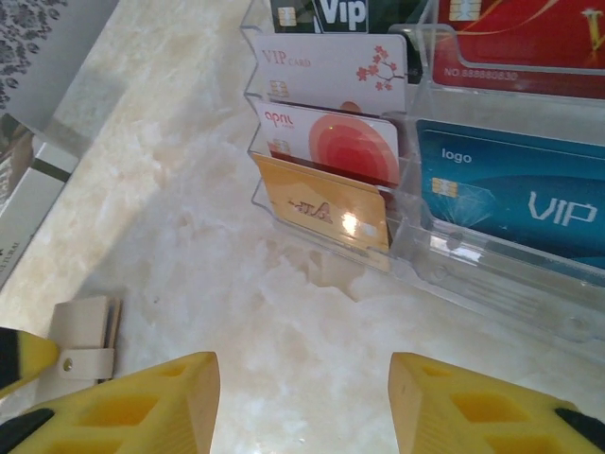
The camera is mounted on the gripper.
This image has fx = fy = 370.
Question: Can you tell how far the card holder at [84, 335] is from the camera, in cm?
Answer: Approximately 29.7 cm.

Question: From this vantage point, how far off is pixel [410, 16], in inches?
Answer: Approximately 5.8 in.

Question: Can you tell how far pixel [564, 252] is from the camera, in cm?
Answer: Approximately 14.2 cm.

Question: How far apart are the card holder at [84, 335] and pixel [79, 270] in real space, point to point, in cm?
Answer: Approximately 9.1 cm.

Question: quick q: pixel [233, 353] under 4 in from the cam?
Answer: No.

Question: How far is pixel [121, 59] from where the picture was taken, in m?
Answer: Approximately 0.475 m.

